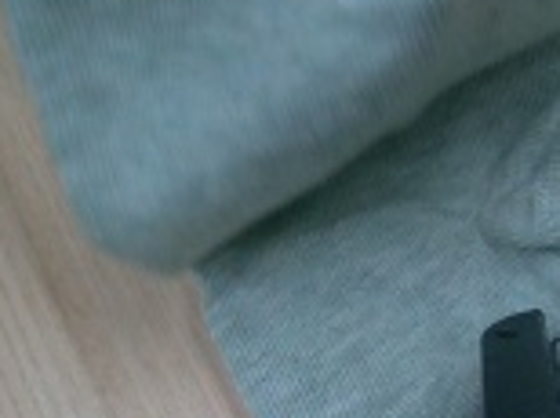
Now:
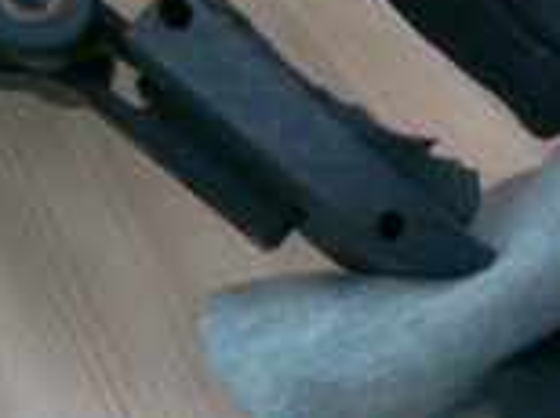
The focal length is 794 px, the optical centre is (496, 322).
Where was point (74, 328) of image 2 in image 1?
out of view
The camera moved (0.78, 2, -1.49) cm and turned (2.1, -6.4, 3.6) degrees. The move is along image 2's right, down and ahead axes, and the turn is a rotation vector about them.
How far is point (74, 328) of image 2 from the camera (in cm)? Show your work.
Match in image 1: out of view, so can't triangulate
Depth by eye ≈ 15.0 cm
